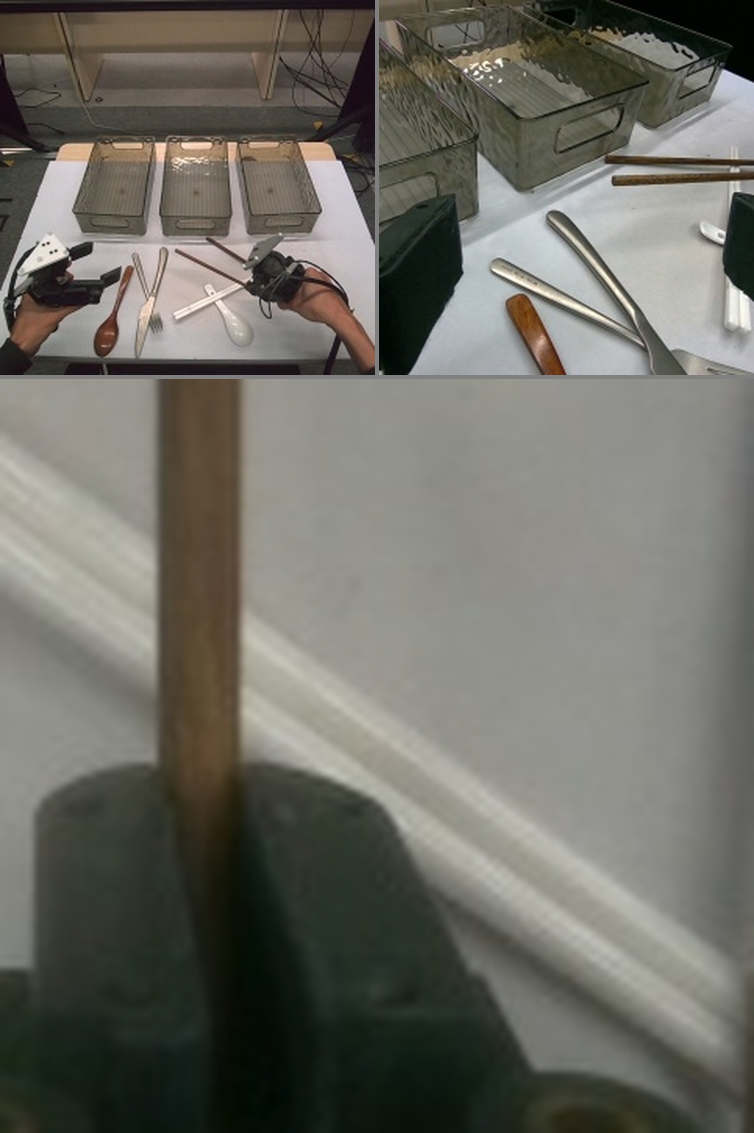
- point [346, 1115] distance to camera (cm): 7.3
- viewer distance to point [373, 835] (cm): 9.2
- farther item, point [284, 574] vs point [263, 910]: point [284, 574]
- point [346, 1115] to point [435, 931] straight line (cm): 1.3
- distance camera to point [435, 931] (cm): 8.2
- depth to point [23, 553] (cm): 15.0
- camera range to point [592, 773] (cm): 16.2
